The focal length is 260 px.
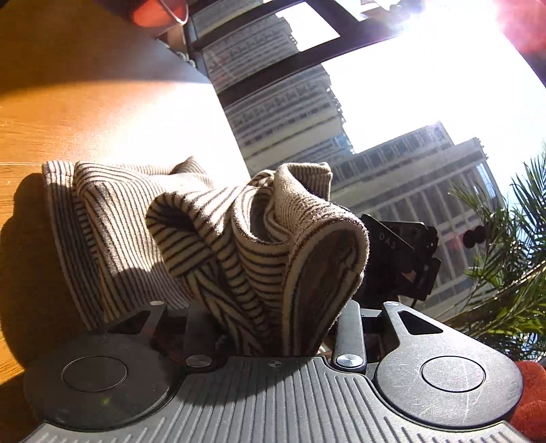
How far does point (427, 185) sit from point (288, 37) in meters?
1.217

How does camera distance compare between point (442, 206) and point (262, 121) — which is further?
point (262, 121)

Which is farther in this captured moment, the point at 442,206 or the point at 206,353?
the point at 442,206

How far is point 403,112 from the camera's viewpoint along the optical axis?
1.079 m

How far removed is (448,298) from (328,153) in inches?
35.93

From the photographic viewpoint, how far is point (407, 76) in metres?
1.063

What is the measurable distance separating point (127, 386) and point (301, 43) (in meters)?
1.699

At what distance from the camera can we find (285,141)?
1.254m

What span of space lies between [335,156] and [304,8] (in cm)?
119.5

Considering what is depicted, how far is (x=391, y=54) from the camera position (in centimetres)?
108.1

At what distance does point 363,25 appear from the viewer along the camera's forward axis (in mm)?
1048

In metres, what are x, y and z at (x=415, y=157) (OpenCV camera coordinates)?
(0.687, -0.331, 1.067)

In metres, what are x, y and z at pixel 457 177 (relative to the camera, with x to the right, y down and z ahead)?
(0.903, -0.244, 1.002)

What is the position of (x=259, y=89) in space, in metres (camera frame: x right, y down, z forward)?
(-0.068, -0.745, 1.251)

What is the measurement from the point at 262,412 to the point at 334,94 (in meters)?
1.383

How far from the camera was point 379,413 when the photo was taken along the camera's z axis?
0.143 ft

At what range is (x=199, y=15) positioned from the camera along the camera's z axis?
5.451ft

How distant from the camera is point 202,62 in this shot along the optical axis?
1.472 m

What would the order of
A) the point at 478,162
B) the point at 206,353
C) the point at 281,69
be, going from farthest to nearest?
the point at 281,69, the point at 478,162, the point at 206,353

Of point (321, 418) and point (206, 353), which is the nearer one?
point (321, 418)

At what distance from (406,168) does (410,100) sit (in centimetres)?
37.7

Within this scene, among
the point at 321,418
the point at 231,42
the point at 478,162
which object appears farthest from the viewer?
the point at 231,42

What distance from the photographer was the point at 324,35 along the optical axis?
3.995 feet
